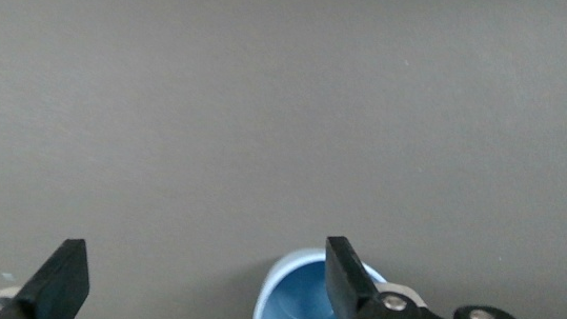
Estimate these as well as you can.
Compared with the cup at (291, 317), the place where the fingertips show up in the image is higher.
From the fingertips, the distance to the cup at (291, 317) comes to 16.2 cm.
